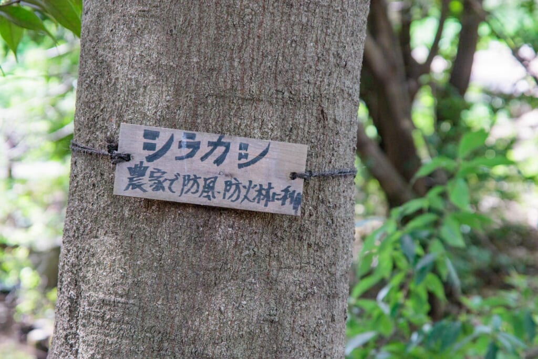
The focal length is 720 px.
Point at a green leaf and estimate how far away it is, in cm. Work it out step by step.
Location: (482, 164)
Edges: (457, 170), (511, 160)
Size in pixels = √((511 − 457)² + (170 − 160)²) = 55 px
Physical size ≈ 8.0 cm
Depth = focal length × physical size ÷ size in pixels = 720 × 8.0 ÷ 55 = 104.7 cm
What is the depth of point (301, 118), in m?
0.749
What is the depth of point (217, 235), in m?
0.734
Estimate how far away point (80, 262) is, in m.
0.747
